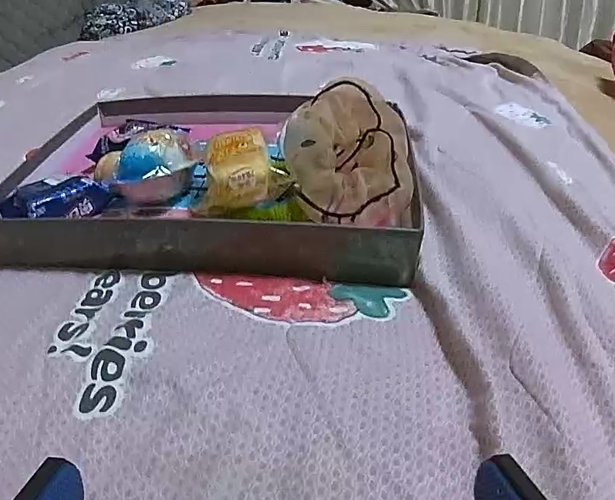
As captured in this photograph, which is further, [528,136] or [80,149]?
[528,136]

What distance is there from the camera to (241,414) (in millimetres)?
179

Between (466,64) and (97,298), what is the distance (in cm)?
67.3

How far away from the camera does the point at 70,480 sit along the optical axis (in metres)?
0.094

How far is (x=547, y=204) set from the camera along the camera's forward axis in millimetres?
342

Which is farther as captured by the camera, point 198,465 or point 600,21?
point 600,21

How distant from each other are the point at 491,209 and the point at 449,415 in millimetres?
191

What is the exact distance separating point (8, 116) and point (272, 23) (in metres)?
0.762

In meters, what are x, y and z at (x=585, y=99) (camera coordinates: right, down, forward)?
(0.470, -0.272, 0.683)

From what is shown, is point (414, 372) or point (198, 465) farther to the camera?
point (414, 372)

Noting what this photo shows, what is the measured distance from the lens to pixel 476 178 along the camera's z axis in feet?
1.202

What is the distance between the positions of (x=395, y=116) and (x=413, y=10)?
94.64 inches

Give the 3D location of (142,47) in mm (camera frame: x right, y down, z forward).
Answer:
(-292, -381, 779)

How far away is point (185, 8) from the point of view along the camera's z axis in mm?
1384

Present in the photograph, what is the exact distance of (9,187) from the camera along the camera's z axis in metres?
0.323

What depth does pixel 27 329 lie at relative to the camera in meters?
0.224

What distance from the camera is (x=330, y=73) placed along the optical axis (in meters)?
0.585

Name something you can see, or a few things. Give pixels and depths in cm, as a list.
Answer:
- tray [194, 245]: 26.7 cm
